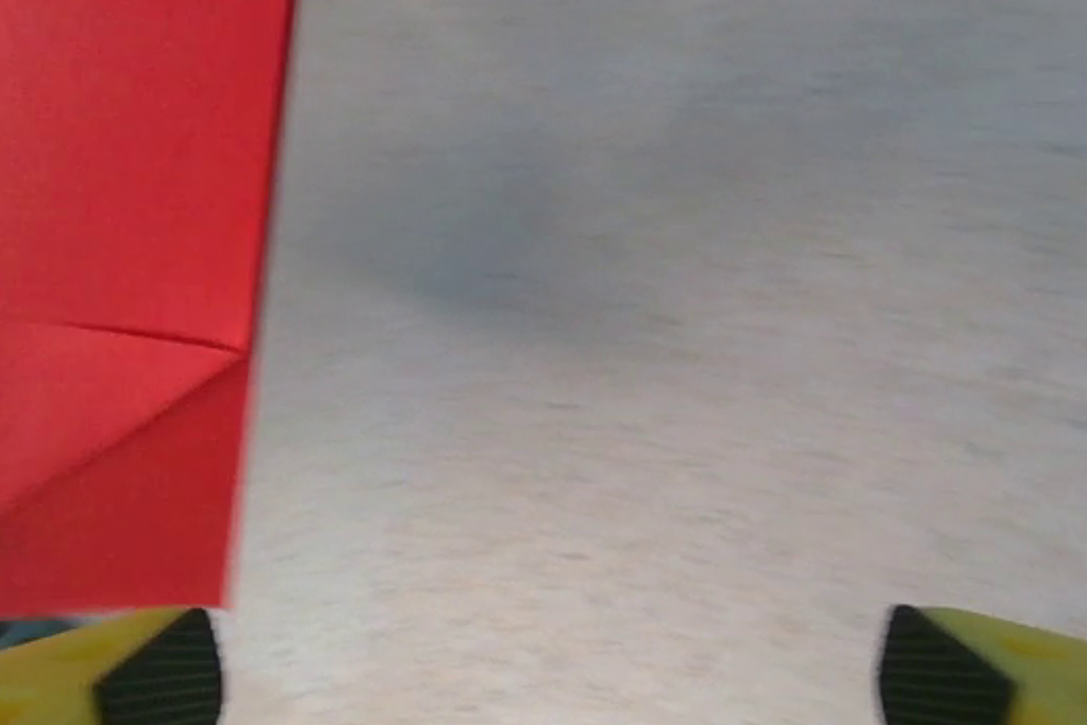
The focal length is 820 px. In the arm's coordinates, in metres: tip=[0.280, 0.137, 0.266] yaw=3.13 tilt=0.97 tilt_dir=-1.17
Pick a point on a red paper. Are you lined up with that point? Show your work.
Red paper: at (80, 19)
Going straight down, the gripper lands at: (905, 671)
Error right in the picture: about -0.099 m
Error up in the picture: about 0.126 m
Picture right, in the arm's axes = (cos(yaw), sin(yaw)) = (cos(3.13), sin(3.13)) = (-1.000, 0.012)
Picture up, in the arm's axes = (-sin(yaw), cos(yaw)) = (-0.012, -1.000)
Move = error right * picture right + error up * picture up = -0.099 * (-1.000, 0.012) + 0.126 * (-0.012, -1.000) = (0.097, -0.127) m
Target = tip + move = (0.280, 0.137) + (0.097, -0.127) = (0.377, 0.010) m
Length of the move = sqrt(0.097^2 + (-0.127)^2) = 0.160 m
Lined up (within 0.02 m)? 0.160 >= 0.02, so no
